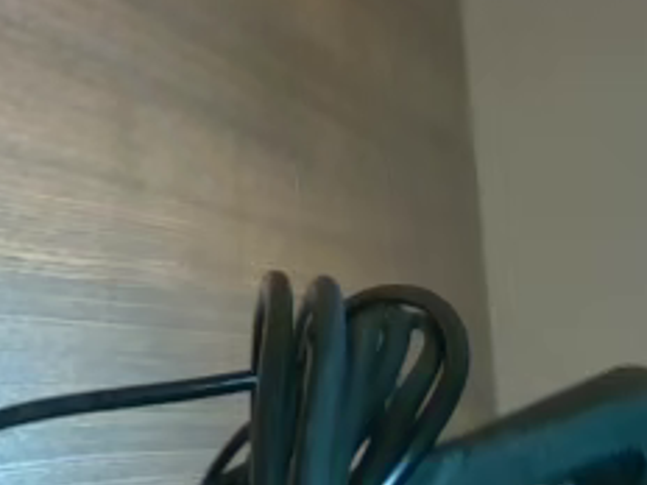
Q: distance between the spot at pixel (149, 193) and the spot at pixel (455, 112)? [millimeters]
524 mm
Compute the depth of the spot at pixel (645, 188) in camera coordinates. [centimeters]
90.6 cm
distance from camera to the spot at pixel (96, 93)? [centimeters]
46.2 cm
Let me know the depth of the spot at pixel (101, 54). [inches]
18.5 in
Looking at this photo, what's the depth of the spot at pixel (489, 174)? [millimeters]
979 mm
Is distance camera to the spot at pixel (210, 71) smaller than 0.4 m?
No
